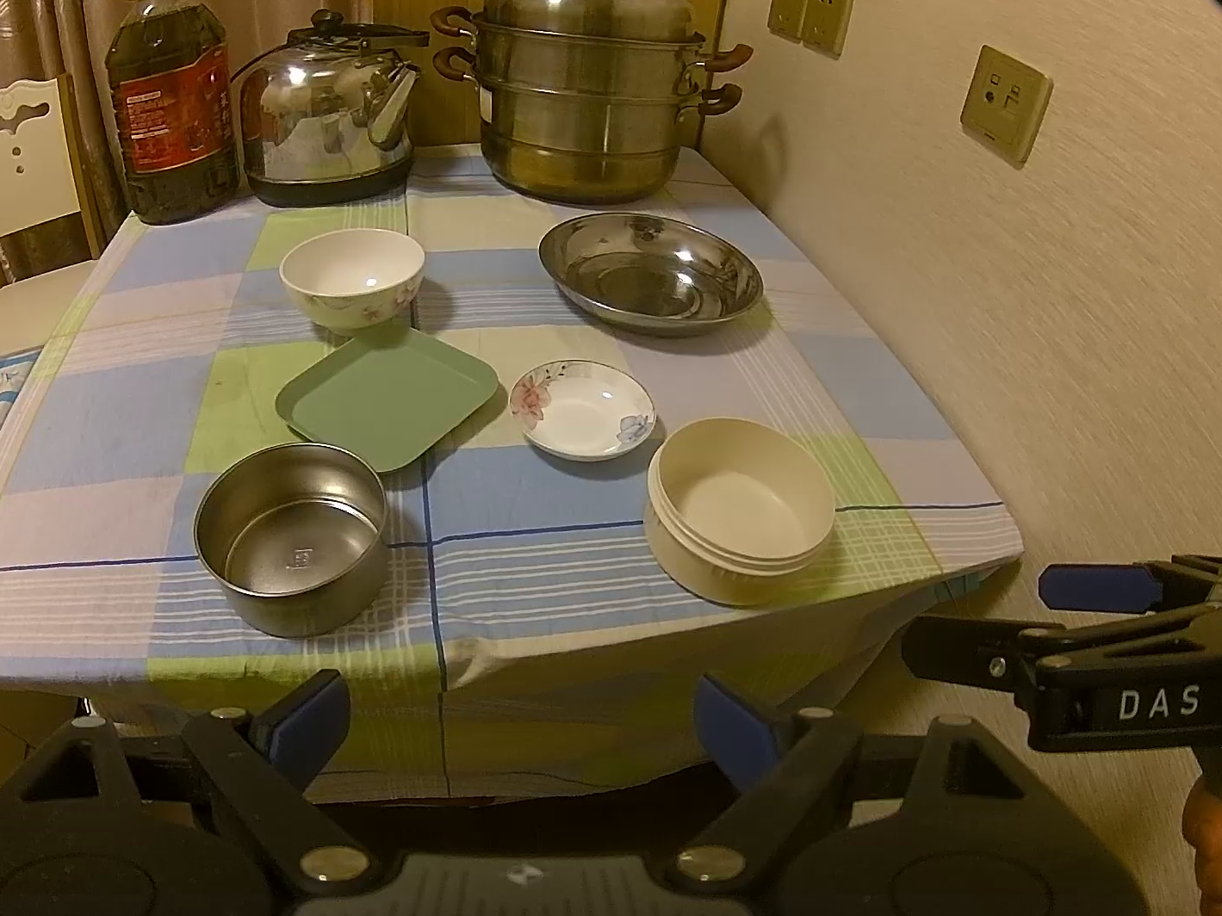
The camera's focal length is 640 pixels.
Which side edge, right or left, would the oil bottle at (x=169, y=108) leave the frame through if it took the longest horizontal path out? right
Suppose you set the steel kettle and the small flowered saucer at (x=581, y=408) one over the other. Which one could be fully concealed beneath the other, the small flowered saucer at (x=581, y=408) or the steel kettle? the small flowered saucer
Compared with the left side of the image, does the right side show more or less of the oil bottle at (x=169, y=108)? less
